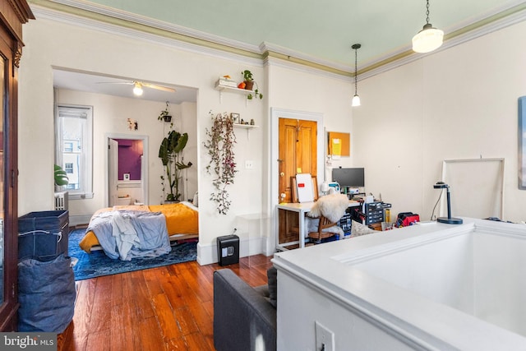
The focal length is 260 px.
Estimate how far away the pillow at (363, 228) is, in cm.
240.8
